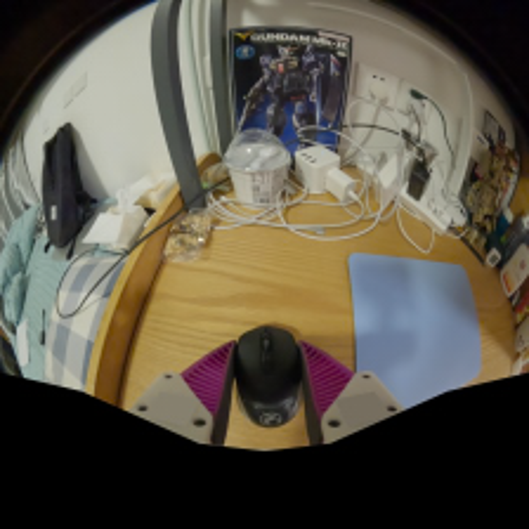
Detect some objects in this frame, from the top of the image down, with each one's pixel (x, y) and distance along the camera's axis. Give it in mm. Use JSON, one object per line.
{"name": "white power adapter", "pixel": [312, 164], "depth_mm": 289}
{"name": "white power adapter", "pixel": [390, 180], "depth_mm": 254}
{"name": "white cable", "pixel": [239, 220], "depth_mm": 291}
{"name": "clear plastic bag", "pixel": [187, 237], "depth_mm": 264}

